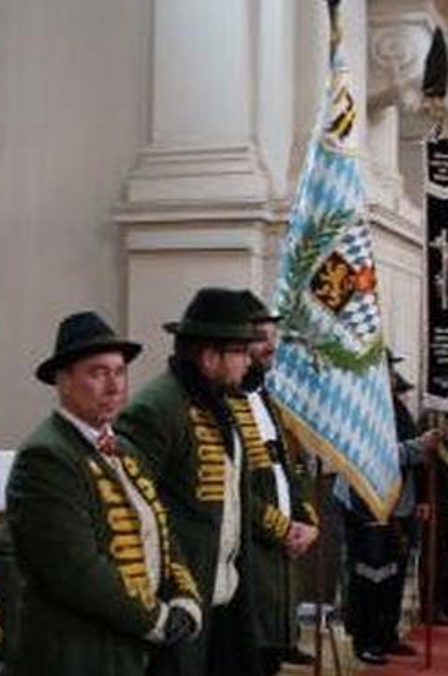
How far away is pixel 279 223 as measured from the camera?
743 cm

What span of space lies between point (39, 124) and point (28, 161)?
0.67 ft

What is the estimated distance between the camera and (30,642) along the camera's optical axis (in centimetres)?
326

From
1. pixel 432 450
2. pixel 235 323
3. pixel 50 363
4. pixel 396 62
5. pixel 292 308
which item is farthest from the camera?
pixel 396 62

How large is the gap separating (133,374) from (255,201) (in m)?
1.15

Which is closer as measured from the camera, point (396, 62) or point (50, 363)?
point (50, 363)

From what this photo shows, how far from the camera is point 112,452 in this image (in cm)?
345

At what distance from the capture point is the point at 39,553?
3207 millimetres

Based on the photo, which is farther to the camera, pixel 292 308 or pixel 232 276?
pixel 232 276

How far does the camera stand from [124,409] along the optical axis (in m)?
4.05

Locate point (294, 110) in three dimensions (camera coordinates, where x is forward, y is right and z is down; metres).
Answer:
(7.96, 0.39, -1.26)

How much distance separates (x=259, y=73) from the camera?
7647 mm

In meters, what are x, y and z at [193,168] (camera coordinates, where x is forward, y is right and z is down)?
(7.49, -0.16, -0.89)

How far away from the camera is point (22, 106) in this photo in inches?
302

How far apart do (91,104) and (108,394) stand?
4619mm

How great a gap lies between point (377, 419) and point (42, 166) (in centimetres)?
306

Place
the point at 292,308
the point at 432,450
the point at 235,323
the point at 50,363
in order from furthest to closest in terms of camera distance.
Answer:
the point at 432,450 > the point at 292,308 > the point at 235,323 > the point at 50,363

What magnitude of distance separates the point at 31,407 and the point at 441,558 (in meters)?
2.61

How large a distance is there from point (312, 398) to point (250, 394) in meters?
0.34

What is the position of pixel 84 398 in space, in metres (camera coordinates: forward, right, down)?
(3.38, -0.34, 0.15)

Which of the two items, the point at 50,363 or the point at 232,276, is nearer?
the point at 50,363

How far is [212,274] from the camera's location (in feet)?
24.4

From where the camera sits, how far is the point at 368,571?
22.8ft
